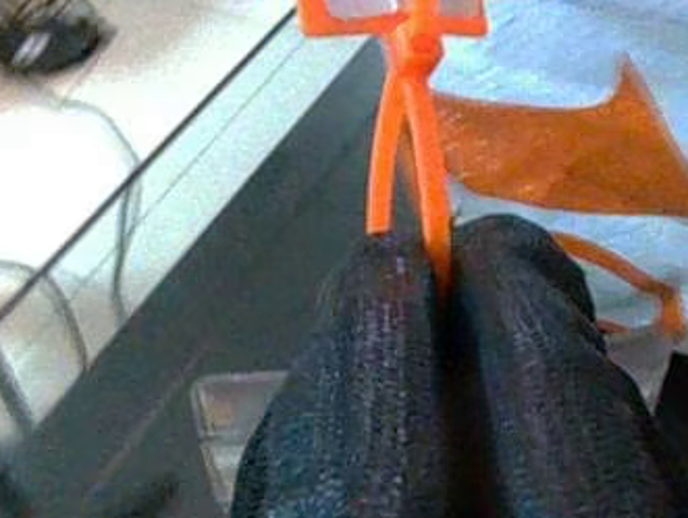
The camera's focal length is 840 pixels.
> Give me the depth of point x=190, y=346.
31.0 cm
> Guess how far point x=152, y=381 is from the lens.
30.5 cm
> Depth of point x=664, y=304 from the viewer?
21.6 cm
> Is the distance from the camera to point x=414, y=412 greater than the distance to point x=522, y=102? Yes or no?
no
